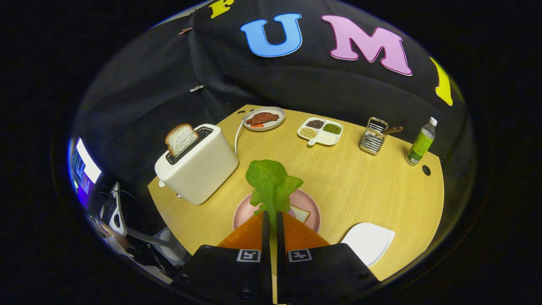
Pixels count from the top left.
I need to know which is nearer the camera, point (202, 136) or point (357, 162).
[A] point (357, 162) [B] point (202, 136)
B
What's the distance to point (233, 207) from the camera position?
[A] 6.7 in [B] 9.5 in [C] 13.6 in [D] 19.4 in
C
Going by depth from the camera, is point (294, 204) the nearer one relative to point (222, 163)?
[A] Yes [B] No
A
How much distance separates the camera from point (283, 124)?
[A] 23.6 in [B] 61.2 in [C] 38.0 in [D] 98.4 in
A
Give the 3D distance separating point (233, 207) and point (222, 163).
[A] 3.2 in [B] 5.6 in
B
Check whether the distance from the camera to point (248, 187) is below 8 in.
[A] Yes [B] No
B
